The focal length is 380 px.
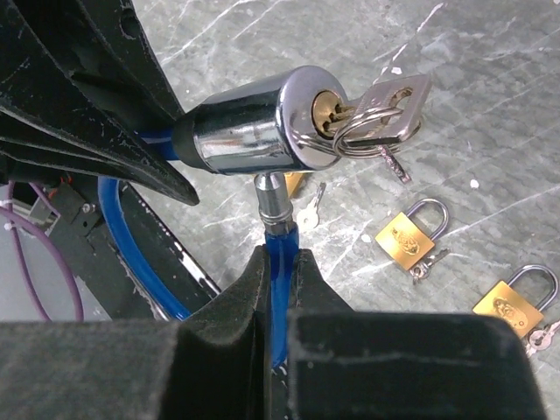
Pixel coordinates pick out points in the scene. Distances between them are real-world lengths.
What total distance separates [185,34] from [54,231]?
271 mm

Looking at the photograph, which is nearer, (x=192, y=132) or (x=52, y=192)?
(x=192, y=132)

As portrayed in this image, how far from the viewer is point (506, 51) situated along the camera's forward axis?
0.277 metres

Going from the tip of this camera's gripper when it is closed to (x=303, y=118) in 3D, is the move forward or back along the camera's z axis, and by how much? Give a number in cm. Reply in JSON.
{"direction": "back", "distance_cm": 5.6}

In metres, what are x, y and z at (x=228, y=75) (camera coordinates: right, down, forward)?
(-0.050, -0.132, 0.375)

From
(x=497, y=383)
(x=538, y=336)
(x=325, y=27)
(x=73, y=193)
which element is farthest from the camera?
(x=73, y=193)

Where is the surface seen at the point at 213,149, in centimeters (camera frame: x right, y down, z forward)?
(-1.9, -1.7, 11.0)

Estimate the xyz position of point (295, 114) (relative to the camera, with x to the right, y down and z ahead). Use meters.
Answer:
(0.004, -0.023, 0.092)

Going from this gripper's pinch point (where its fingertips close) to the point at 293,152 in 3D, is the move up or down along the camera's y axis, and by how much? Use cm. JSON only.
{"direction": "up", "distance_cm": 3.2}

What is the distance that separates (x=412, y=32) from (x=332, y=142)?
266 mm

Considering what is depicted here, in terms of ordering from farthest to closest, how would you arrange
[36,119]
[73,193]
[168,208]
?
1. [73,193]
2. [168,208]
3. [36,119]

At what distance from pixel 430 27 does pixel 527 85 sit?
8.9cm

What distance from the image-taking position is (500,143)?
27.7cm

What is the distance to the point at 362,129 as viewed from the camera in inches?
3.53

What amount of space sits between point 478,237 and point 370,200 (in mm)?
88

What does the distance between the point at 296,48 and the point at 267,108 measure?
282mm

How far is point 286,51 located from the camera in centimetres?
35.1

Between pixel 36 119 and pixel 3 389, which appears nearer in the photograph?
pixel 3 389

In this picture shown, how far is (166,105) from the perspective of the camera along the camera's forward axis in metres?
0.144

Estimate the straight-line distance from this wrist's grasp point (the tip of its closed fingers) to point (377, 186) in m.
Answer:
0.186

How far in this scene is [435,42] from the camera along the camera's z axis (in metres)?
0.298

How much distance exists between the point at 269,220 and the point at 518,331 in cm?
23.4

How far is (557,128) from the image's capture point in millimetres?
262

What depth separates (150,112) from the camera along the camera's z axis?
143 mm

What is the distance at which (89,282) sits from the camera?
1.426ft

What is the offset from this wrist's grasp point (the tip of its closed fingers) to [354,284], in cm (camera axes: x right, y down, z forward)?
(6.0, 4.5, 17.0)

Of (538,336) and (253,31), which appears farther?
(253,31)
